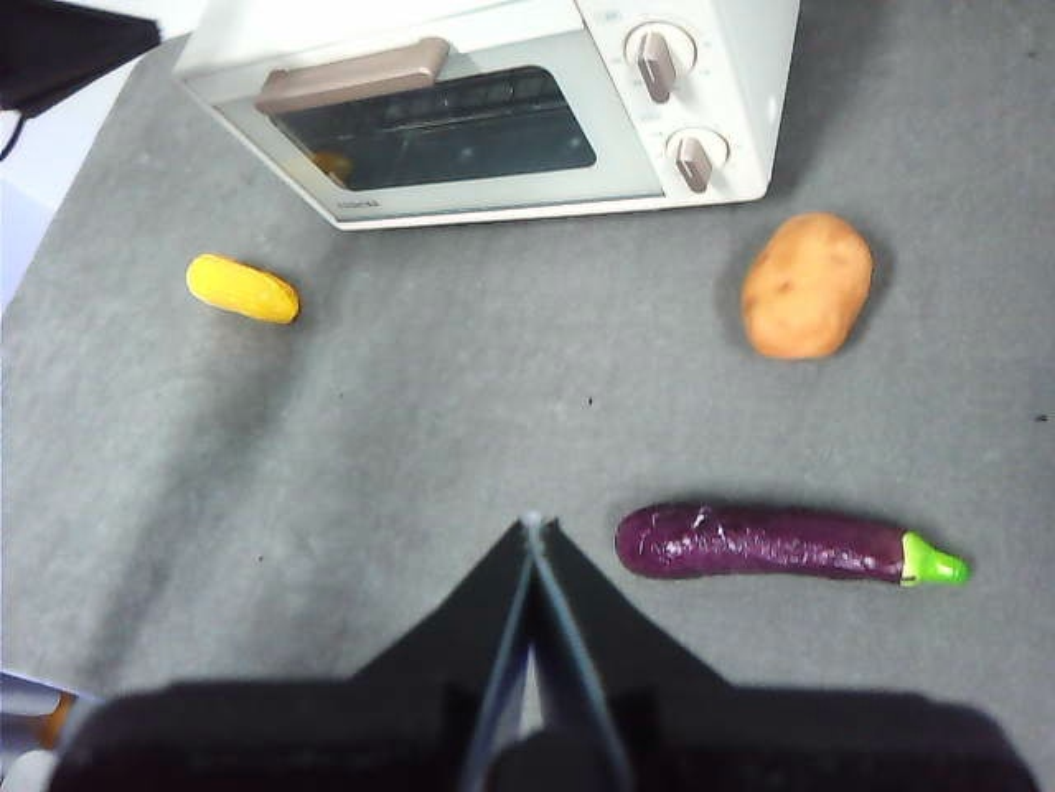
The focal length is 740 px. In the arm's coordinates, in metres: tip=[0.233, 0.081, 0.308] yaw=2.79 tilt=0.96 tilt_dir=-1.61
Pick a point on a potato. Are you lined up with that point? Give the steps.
Potato: pixel (806, 286)
Where the gripper would land if lowered straight down: (772, 728)
Gap right in the image ≈ 0.059 m
Gap up in the image ≈ 0.211 m
Image right, in the arm's axes = (cos(yaw), sin(yaw)) = (cos(2.79), sin(2.79)) = (-0.939, 0.344)
Image up, in the arm's axes = (-sin(yaw), cos(yaw)) = (-0.344, -0.939)
Move = gap right · image right + gap up · image up = 0.059 · (-0.939, 0.344) + 0.211 · (-0.344, -0.939) = (-0.128, -0.178) m
Target = tip + move = (0.233, 0.081) + (-0.128, -0.178) = (0.105, -0.097) m
Length of the move = √((-0.128)² + (-0.178)²) = 0.219 m
Lined up (within 0.02 m)? 0.219 ≥ 0.02, so no
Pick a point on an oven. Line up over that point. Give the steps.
Oven: pixel (495, 98)
Where the gripper would land if lowered straight down: (772, 728)
Gap right in the image ≈ -0.091 m
Gap up in the image ≈ 0.331 m
Image right, in the arm's axes = (cos(yaw), sin(yaw)) = (cos(2.79), sin(2.79)) = (-0.939, 0.344)
Image up, in the arm's axes = (-sin(yaw), cos(yaw)) = (-0.344, -0.939)
Move = gap right · image right + gap up · image up = -0.091 · (-0.939, 0.344) + 0.331 · (-0.344, -0.939) = (-0.028, -0.342) m
Target = tip + move = (0.233, 0.081) + (-0.028, -0.342) = (0.205, -0.261) m
Length of the move = √((-0.028)² + (-0.342)²) = 0.343 m
Lined up to begin with (within 0.02 m)? 0.343 ≥ 0.02, so no
